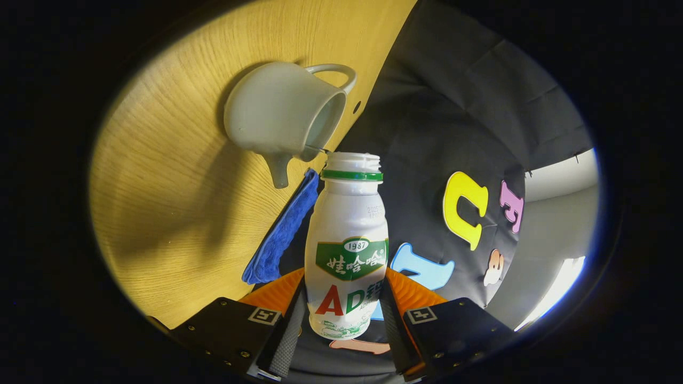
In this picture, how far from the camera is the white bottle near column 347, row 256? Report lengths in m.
I'd say 0.08 m.
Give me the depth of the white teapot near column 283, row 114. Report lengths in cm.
Its depth is about 6 cm.
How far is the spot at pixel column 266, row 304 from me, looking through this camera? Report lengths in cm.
About 7 cm.
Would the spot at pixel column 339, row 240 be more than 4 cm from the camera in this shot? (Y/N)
Y
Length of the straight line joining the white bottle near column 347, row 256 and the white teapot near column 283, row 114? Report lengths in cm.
Best guess: 8 cm.
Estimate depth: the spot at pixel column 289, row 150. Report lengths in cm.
It's 7 cm away.
